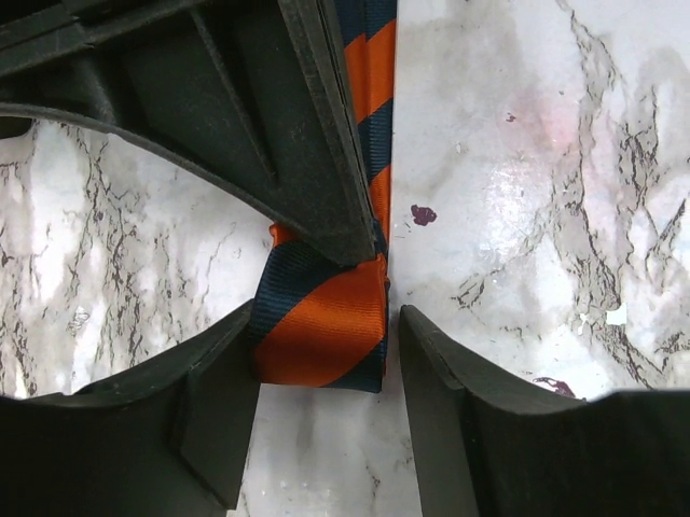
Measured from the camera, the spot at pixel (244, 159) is 0.123 m away.
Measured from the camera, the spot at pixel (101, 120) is 0.113 m away.
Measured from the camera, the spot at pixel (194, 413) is 0.083 m away.
